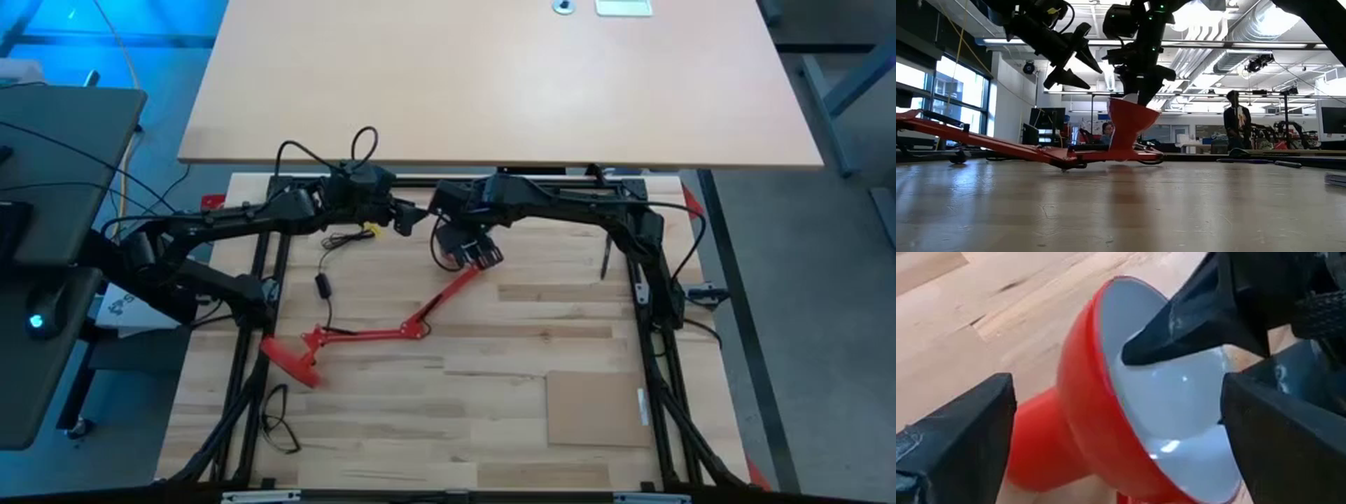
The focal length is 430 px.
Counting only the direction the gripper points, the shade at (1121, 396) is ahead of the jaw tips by 68 mm.
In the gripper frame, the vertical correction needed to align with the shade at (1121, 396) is 39 mm down.
